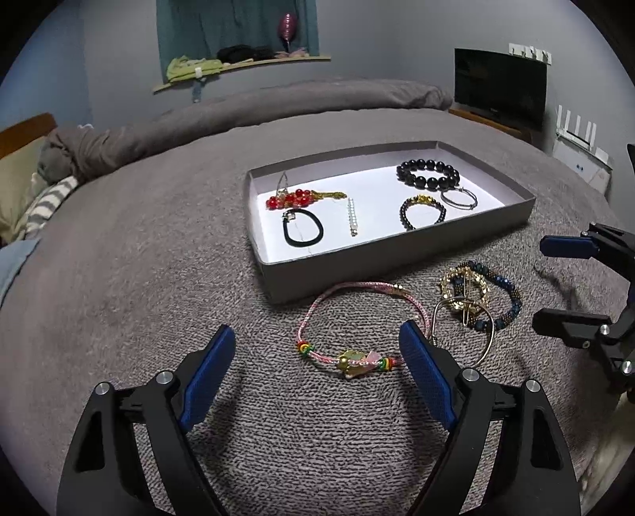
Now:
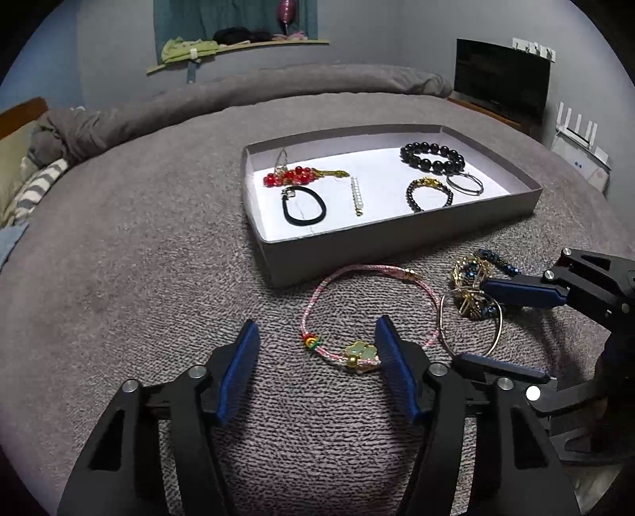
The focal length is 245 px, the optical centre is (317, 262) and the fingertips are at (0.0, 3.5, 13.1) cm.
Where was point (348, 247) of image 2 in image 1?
[342, 266]
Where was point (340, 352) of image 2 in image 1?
[331, 360]
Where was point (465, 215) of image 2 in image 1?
[456, 230]
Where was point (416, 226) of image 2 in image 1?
[407, 244]
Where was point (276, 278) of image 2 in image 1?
[275, 295]
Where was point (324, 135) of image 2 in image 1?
[324, 157]
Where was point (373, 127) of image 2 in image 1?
[371, 147]
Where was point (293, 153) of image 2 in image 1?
[294, 176]
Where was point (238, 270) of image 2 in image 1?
[243, 288]
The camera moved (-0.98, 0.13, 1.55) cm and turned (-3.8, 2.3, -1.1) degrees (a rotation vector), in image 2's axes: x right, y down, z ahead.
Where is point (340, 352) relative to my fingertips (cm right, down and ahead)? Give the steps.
Match in image 1: (331, 360)
Lens distortion: small
With the camera's turn undone = (331, 360) rotated by (3.8, -2.3, 1.1) degrees = (319, 342)
Parallax in x = 319 - 340 = -21 px
Pixels from centre = 319 - 317 = 2 px
Depth = (focal length * move right - pixels from centre * move ahead) / parallax = (245 * (-0.98) - 2 * 1.55) / (-21) = (-240.1 - 3.1) / (-21) = -243.2 / (-21) = 11.6 cm
Right of the camera: about 1.2 cm
Down from the camera: about 4.5 cm
Offset = (right, down, depth) - fingertips = (1.2, 4.5, 11.6) - (0.0, 3.5, 13.1) = (1.2, 1.0, -1.5) cm
If I closed now, would that point be between the fingertips? yes
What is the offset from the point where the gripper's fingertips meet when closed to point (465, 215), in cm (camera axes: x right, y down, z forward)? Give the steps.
Match in image 1: (456, 230)
Lens distortion: too large to triangulate
Depth by eye: about 14.8 cm
Right of the camera: about 10.5 cm
Down from the camera: about -3.3 cm
Offset = (right, down, depth) - fingertips = (10.5, -3.3, 14.8) - (0.0, 3.5, 13.1) = (10.5, -6.8, 1.7) cm
If I closed now, would that point be between the fingertips? no
